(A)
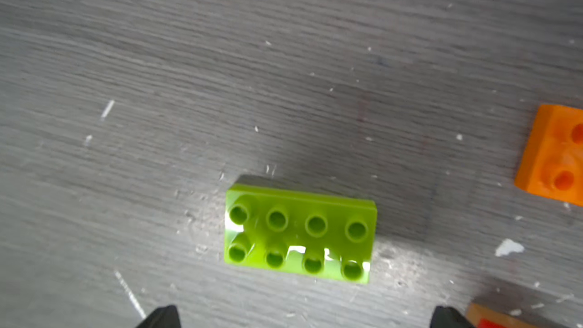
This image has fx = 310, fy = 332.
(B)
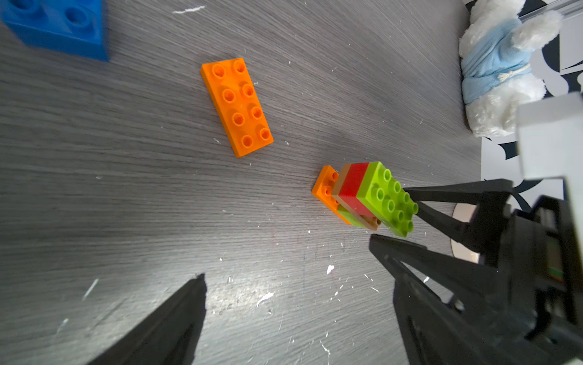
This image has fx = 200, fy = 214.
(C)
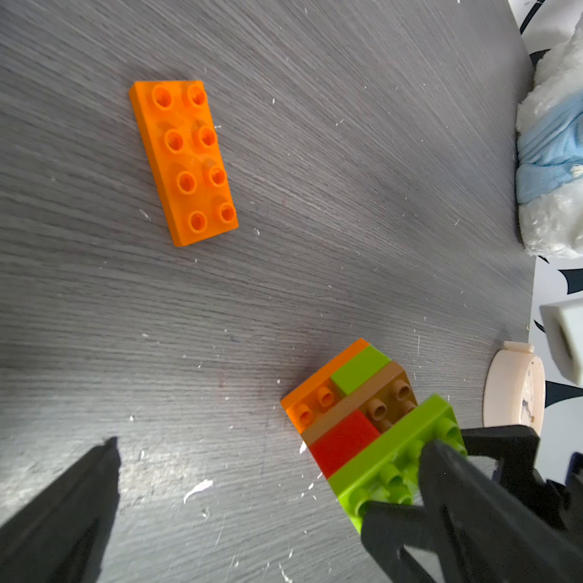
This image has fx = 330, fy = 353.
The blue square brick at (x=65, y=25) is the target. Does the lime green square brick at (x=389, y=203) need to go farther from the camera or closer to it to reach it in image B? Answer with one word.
closer
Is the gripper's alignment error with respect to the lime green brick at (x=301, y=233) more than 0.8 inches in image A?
nope
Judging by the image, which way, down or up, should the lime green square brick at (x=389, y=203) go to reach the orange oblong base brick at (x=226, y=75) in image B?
up
